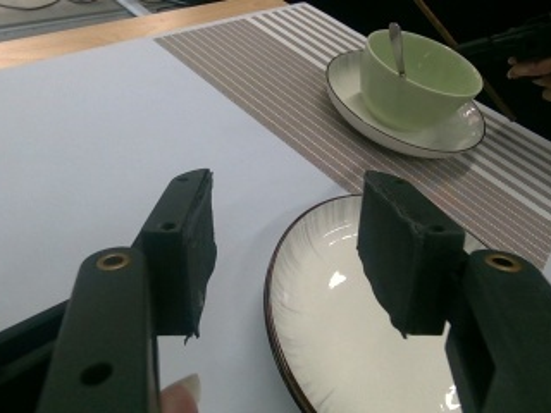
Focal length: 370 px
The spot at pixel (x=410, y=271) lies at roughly 8.0 cm from the camera.
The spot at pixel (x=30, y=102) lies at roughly 31.0 cm from the camera.
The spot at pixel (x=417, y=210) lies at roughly 8.5 cm from the camera.
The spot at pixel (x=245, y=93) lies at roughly 39.1 cm from the camera.
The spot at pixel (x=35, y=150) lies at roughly 27.8 cm from the camera.
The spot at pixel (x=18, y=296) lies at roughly 20.6 cm from the camera.
